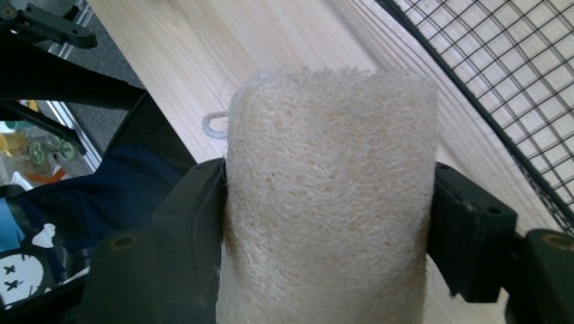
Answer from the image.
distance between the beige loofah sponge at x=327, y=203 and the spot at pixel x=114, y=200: 38.5 centimetres.
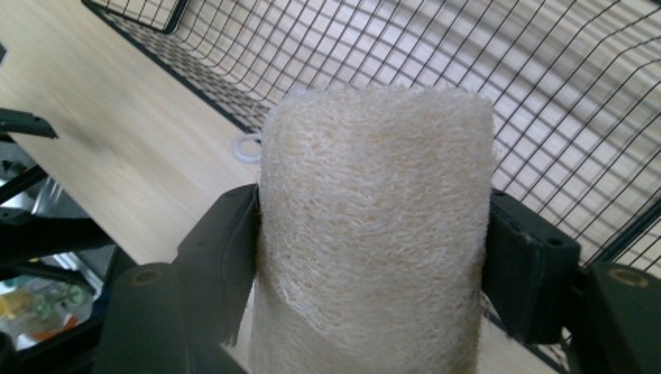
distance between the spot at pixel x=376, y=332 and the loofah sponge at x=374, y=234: 2.3 centimetres.
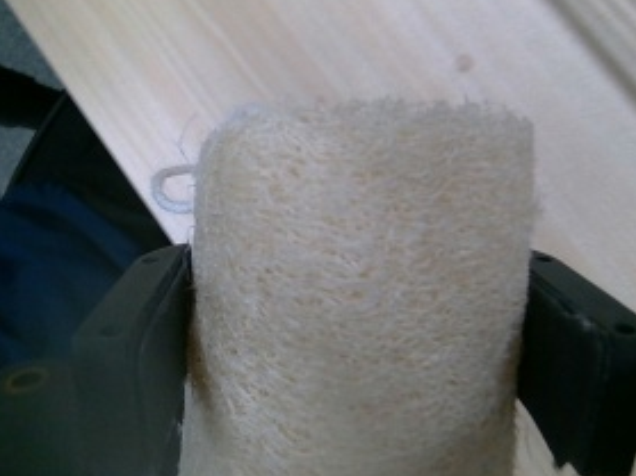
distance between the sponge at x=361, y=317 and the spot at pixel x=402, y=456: 2.3 centimetres.
